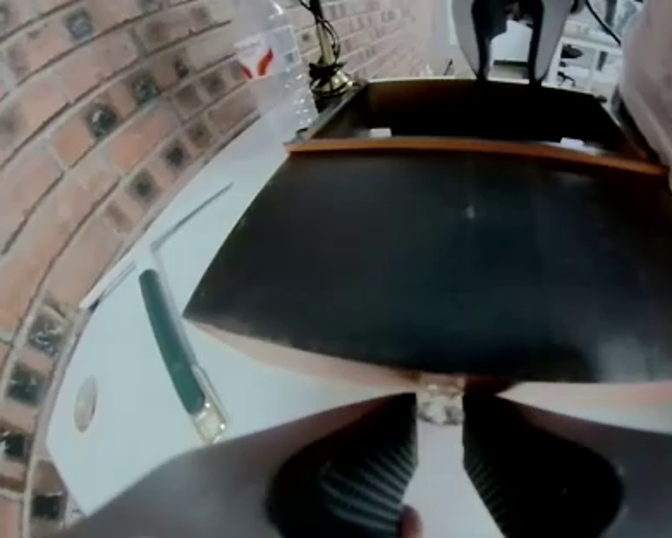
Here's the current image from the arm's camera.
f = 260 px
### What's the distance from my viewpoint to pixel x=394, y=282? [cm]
About 10.3 cm from the camera.

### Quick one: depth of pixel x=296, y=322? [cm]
It's 11.0 cm away.

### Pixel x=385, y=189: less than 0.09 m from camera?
No

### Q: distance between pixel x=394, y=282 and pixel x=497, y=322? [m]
Roughly 0.043 m in a straight line.

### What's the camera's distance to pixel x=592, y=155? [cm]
It's roughly 9.3 cm from the lens.

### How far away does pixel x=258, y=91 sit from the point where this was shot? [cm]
Roughly 27.3 cm from the viewpoint.

